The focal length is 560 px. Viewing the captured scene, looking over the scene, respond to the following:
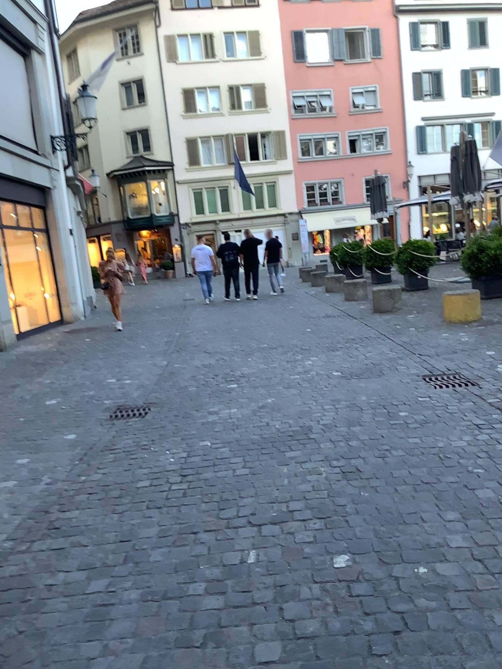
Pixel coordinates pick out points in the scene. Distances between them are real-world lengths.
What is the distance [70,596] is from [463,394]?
3384 mm

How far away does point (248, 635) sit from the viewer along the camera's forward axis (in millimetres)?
1900

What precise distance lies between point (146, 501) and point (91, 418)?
202cm

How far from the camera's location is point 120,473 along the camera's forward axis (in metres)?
3.57

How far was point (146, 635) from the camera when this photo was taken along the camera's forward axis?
197 cm

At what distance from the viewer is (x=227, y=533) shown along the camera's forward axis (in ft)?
8.54

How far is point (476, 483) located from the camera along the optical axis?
9.36ft

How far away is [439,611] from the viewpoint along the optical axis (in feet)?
6.22

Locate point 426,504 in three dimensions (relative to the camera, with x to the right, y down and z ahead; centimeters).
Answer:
(84, 85, 267)

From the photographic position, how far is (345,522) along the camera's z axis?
2.57 m

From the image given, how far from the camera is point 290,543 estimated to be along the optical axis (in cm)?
244

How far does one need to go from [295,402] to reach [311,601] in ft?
8.95

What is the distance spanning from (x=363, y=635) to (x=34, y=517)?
1.99 meters

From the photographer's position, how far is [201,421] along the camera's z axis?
4.54 meters

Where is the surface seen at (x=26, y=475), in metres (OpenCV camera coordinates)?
(-1.49, 0.99, 3.70)

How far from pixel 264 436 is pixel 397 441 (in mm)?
932

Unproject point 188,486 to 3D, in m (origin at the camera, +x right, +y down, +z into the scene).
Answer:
(-0.36, 0.92, 3.22)
